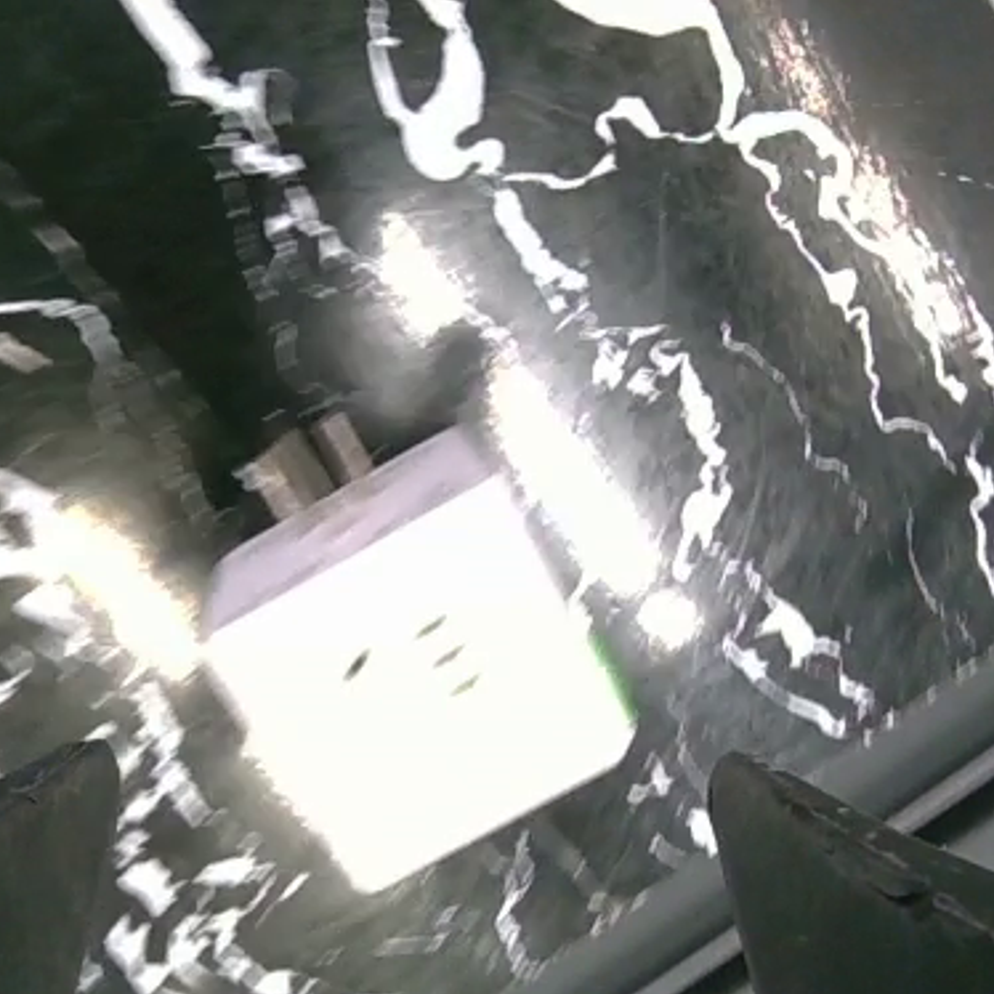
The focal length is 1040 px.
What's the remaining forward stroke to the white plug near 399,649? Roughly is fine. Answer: about 0.03 m
